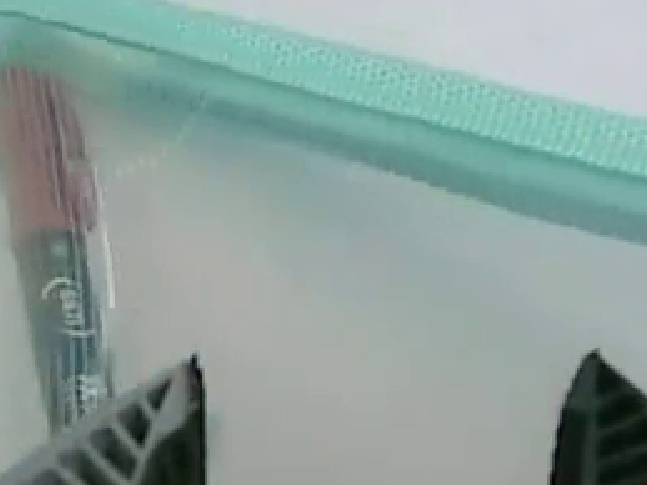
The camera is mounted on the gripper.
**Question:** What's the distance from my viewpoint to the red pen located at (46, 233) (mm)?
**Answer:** 191

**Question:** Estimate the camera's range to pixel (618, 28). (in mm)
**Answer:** 195

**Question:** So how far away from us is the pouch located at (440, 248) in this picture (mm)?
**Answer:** 189

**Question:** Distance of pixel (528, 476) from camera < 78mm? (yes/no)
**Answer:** No

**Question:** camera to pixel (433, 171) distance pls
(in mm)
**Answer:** 192

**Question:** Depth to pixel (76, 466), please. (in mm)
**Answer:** 107

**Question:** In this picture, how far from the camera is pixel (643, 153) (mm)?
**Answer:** 183

